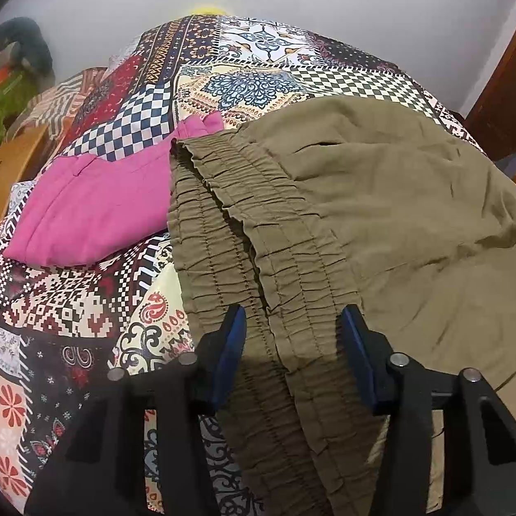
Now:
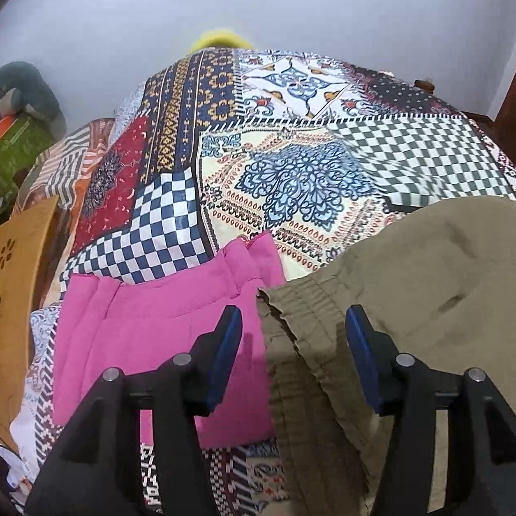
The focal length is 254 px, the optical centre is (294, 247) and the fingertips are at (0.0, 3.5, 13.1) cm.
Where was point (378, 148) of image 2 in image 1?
[319, 83]
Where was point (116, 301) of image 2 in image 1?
[89, 167]
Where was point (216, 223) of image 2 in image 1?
[182, 112]
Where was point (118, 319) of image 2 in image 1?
[87, 177]
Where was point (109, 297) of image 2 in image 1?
[84, 164]
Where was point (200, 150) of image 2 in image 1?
[179, 72]
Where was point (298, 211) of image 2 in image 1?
[243, 100]
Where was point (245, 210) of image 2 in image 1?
[205, 104]
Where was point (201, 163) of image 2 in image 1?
[178, 78]
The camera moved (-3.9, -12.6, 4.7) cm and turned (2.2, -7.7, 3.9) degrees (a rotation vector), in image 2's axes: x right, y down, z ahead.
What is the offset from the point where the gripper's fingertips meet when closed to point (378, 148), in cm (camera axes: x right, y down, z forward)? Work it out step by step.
In image 1: (319, 83)
Lens distortion: too large to triangulate
Depth by eye ≈ 30.1 cm
Right of the camera ≈ 10.9 cm
Down from the camera ≈ -13.0 cm
From the fingertips = (right, down, depth) − fingertips = (10.9, -13.0, 30.1) − (0.0, 3.5, 13.1) = (10.9, -16.5, 17.0) cm
Between the fingers? no
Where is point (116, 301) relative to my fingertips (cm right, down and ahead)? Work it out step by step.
In image 1: (89, 167)
Lens distortion: too large to triangulate
Depth by eye ≈ 20.4 cm
Right of the camera ≈ -17.8 cm
Down from the camera ≈ 5.4 cm
From the fingertips = (right, down, depth) − fingertips = (-17.8, 5.4, 20.4) − (0.0, 3.5, 13.1) = (-17.8, 1.9, 7.3) cm
Between the fingers? no
